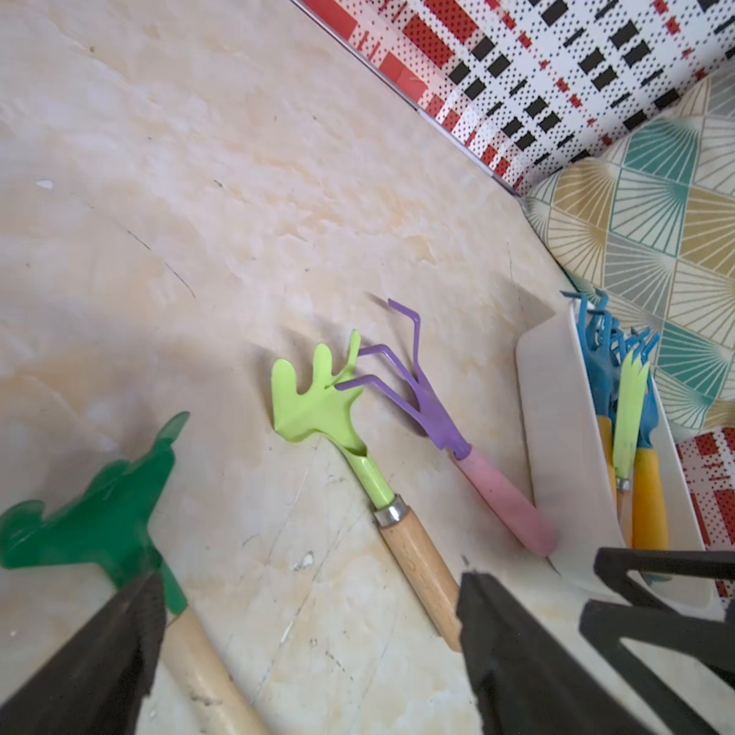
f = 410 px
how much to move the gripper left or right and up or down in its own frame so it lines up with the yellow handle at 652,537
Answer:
right by 11.2 inches and down by 7.4 inches
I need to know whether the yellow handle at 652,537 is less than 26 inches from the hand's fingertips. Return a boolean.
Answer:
true
